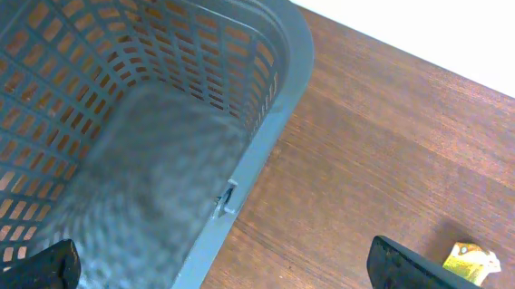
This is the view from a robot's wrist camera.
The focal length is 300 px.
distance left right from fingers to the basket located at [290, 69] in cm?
Best guess: 4.5 centimetres right.
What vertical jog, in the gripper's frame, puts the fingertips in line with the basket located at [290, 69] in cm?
3.3 centimetres up in the tool frame.
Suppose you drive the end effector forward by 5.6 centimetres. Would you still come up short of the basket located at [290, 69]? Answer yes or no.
yes
